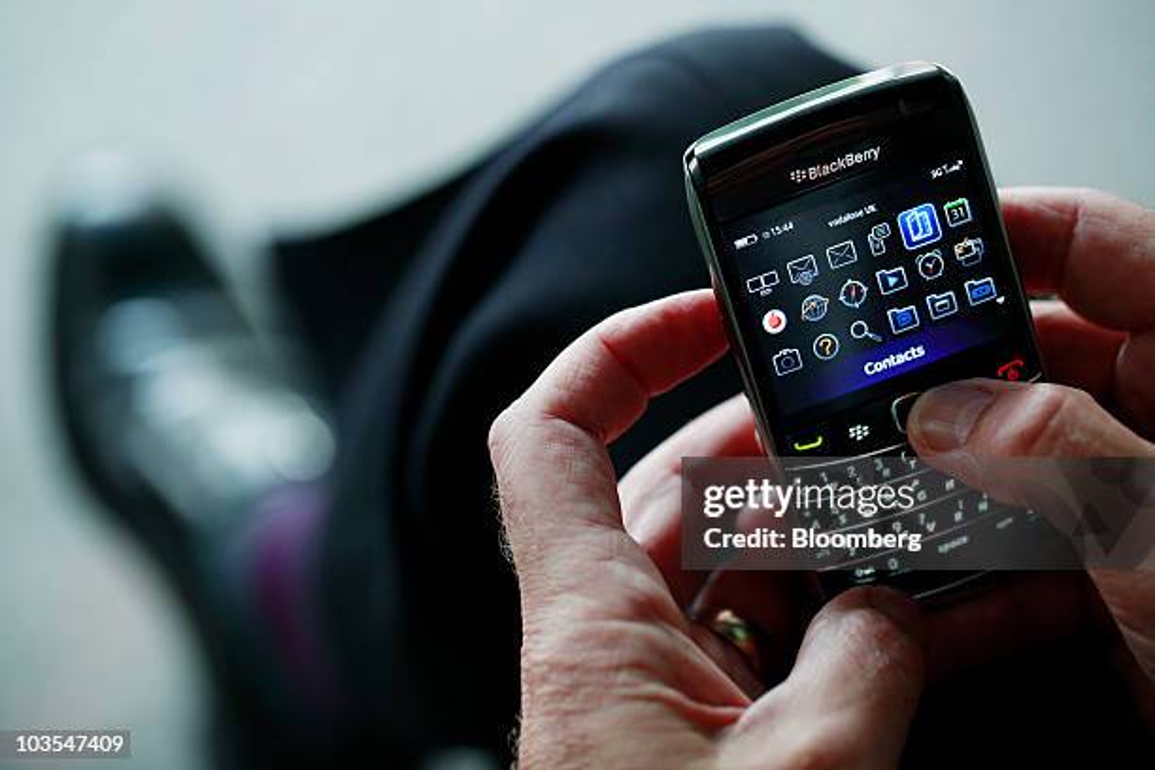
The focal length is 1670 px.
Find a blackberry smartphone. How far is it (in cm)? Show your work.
Location: (863, 285)
Opposite edges: (829, 85), (923, 595)
Size in the image = sqrt((923 - 829)**2 + (595 - 85)**2) = 519 px
Physical size ~ 10.9 cm
Depth = focal length * physical size / size in the image = 1670 * 10.9 / 519 = 35.1 cm
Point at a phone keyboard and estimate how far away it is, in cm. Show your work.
Location: (927, 518)
Opposite edges: (797, 508), (1044, 527)
Size in the image = sqrt((1044 - 797)**2 + (527 - 508)**2) = 248 px
Physical size ~ 5.3 cm
Depth = focal length * physical size / size in the image = 1670 * 5.3 / 248 = 35.7 cm
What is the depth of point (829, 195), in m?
0.350
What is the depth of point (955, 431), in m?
0.335
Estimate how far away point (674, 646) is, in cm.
31.9
